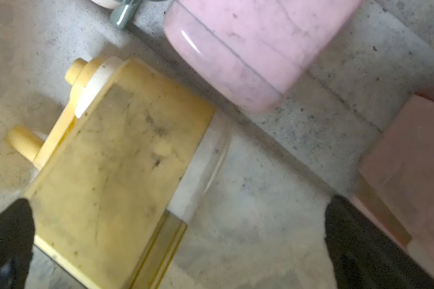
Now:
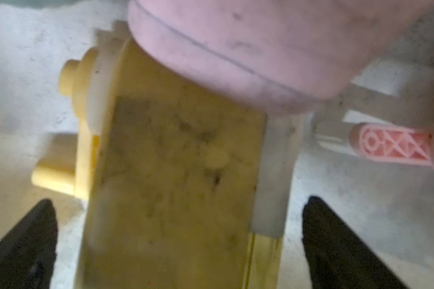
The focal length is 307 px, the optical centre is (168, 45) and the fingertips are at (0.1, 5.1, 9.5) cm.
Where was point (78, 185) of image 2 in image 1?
[41, 153]
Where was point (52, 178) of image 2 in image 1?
[21, 143]
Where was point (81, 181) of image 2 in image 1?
[47, 149]
